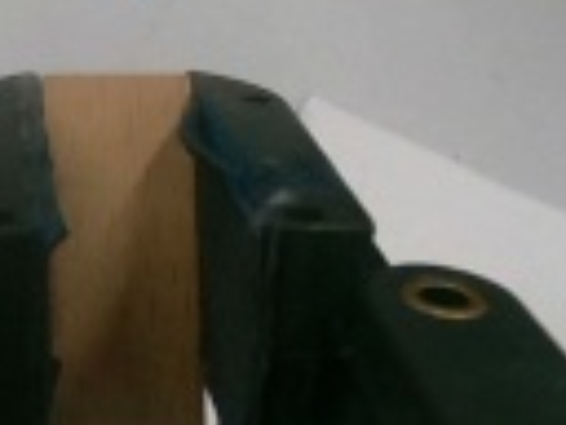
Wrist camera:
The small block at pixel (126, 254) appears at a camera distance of 3.8 inches.
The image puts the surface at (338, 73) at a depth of 10.4 inches.
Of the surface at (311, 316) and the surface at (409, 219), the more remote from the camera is the surface at (409, 219).
